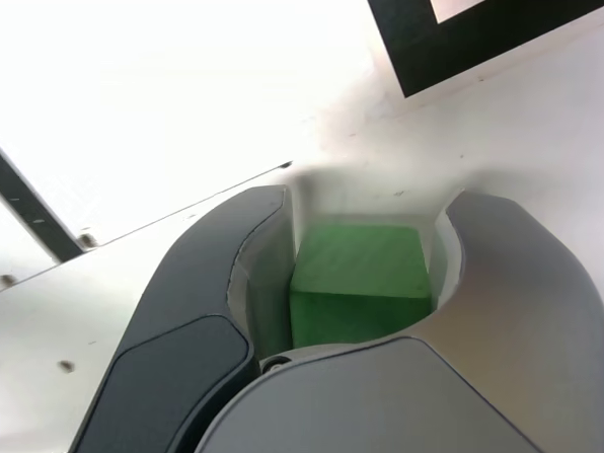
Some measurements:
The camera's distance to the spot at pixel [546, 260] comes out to 8 cm.
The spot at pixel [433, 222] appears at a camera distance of 17 cm.
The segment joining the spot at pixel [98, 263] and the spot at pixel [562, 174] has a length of 21 cm.
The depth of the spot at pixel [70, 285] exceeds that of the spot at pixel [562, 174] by 6 cm.
